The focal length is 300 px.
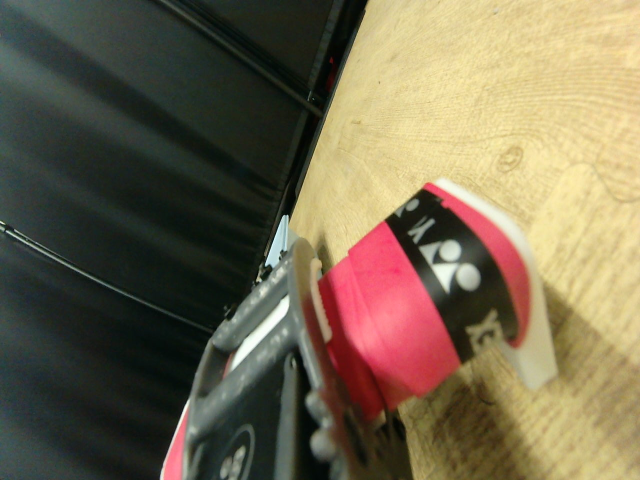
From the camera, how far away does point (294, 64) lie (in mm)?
532

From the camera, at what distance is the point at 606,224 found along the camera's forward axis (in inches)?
2.42

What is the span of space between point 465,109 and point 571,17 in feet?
0.15

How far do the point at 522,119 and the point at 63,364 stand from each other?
2.247 ft

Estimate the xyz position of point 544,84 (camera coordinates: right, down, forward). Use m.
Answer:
(0.077, -0.043, 0.088)

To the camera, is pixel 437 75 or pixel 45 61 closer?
pixel 437 75

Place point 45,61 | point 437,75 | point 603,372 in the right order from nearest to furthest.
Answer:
point 603,372, point 437,75, point 45,61

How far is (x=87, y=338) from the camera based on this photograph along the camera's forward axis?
512 mm

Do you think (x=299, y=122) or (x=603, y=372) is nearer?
(x=603, y=372)

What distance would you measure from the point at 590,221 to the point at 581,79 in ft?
0.14

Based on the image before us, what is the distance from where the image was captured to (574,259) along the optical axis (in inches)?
2.60

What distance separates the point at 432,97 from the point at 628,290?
5.21 inches

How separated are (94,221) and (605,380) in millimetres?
677

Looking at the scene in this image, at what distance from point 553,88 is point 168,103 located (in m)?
0.57

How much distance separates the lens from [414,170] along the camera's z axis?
0.500 feet

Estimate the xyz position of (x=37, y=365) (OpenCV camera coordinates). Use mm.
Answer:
(-442, 242, 487)

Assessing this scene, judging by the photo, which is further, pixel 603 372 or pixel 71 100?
pixel 71 100

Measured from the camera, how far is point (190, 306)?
2.022 ft

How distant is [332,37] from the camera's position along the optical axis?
51.2 cm

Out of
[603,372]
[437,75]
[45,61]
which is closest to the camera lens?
[603,372]

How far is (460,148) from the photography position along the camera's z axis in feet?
0.40

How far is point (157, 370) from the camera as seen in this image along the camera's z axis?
1.783 ft

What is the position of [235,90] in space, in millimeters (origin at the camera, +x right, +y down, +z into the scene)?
(-120, -244, 539)
